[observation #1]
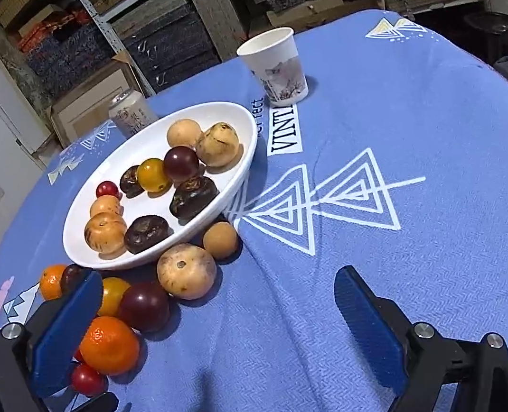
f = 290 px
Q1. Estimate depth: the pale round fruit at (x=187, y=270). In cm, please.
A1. The depth at the pale round fruit at (x=187, y=270) is 20 centimeters.

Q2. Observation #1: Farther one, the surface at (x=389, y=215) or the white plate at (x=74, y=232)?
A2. Between the white plate at (x=74, y=232) and the surface at (x=389, y=215), the one that lies farther from the camera is the white plate at (x=74, y=232).

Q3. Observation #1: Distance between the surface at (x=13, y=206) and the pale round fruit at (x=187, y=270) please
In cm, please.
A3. The real-world distance between the surface at (x=13, y=206) and the pale round fruit at (x=187, y=270) is approximately 150 centimeters.

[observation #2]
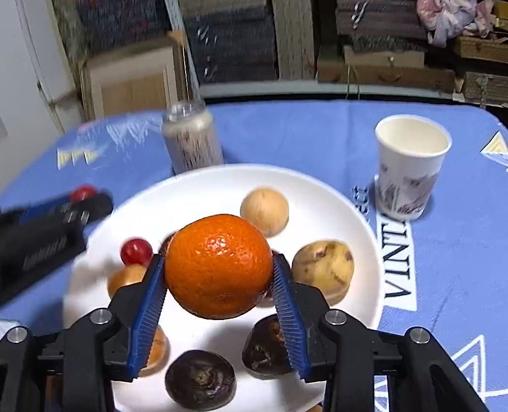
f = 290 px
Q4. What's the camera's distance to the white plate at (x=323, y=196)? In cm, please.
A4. The white plate at (x=323, y=196) has a depth from the camera of 27 centimeters.

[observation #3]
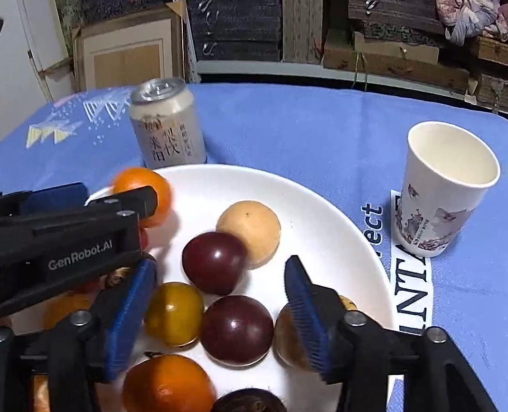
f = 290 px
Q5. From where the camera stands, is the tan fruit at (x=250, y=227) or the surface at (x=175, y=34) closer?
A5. Looking at the tan fruit at (x=250, y=227) and the surface at (x=175, y=34), what sits nearer the lens is the tan fruit at (x=250, y=227).

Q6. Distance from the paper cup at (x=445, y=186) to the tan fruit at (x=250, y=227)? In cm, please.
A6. distance from the tan fruit at (x=250, y=227) to the paper cup at (x=445, y=186) is roughly 13 centimeters

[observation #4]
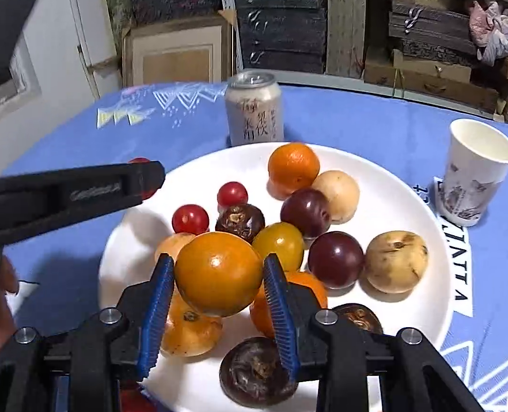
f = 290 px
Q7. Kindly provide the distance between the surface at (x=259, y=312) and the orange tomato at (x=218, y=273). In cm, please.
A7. From the surface at (x=259, y=312) to the orange tomato at (x=218, y=273) it is 6 centimeters.

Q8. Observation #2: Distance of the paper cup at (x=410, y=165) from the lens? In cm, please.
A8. The paper cup at (x=410, y=165) has a depth from the camera of 22 centimeters.

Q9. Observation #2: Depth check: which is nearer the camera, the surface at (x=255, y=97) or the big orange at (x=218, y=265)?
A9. Between the big orange at (x=218, y=265) and the surface at (x=255, y=97), the nearer to the camera turns out to be the big orange at (x=218, y=265).

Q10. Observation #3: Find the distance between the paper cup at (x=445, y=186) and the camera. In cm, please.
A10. The depth at the paper cup at (x=445, y=186) is 15 centimeters.

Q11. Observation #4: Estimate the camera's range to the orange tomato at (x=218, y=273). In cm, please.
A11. The distance between the lens and the orange tomato at (x=218, y=273) is 11 centimeters.

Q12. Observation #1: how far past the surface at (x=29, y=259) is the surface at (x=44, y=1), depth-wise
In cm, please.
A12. The surface at (x=44, y=1) sits deeper in the scene than the surface at (x=29, y=259), by 68 centimeters.

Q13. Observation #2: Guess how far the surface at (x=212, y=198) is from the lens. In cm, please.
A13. The surface at (x=212, y=198) has a depth from the camera of 30 centimeters.

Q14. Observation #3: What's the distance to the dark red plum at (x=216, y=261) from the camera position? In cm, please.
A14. The depth of the dark red plum at (x=216, y=261) is 17 centimeters.

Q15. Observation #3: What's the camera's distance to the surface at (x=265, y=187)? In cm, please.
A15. The surface at (x=265, y=187) is at a depth of 22 centimeters.

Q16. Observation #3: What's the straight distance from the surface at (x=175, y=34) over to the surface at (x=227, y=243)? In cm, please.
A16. distance from the surface at (x=175, y=34) to the surface at (x=227, y=243) is roughly 113 centimeters

